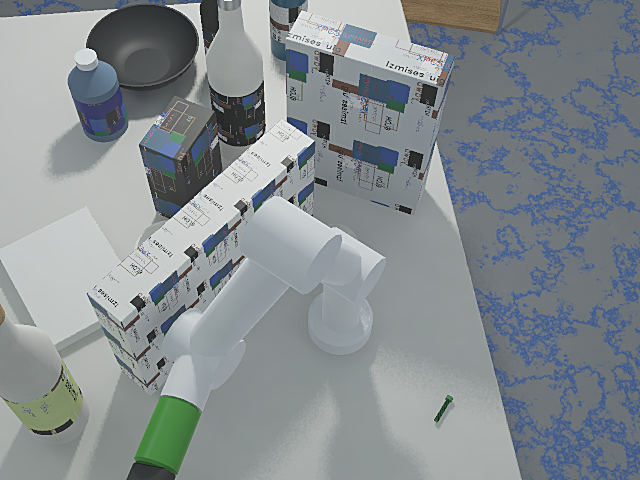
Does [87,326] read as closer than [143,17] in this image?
Yes

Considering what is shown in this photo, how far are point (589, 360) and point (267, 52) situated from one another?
1.081 meters

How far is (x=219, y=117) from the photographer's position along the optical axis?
47.33 inches

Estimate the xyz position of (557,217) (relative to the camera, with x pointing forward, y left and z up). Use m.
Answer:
(2.167, -0.603, 0.057)

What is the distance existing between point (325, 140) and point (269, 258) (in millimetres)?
433

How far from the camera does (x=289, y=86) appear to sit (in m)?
1.102

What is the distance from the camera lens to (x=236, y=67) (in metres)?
1.111

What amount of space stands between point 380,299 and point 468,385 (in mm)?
165

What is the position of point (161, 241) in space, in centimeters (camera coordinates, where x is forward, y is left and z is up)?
(95.3, 17.7, -0.2)

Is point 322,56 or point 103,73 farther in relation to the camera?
point 103,73

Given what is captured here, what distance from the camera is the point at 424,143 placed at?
3.594 feet

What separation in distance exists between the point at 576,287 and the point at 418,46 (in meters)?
1.202

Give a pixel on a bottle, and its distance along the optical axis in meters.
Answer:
(97, 97), 1.207 meters

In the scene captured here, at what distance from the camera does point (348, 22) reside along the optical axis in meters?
1.435

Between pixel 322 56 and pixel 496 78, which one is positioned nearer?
pixel 322 56

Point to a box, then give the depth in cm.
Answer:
(366, 108), 108.1 cm

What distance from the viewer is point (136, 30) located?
1387 millimetres

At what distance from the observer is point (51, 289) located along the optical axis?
44.86 inches

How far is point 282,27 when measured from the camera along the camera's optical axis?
1324 millimetres
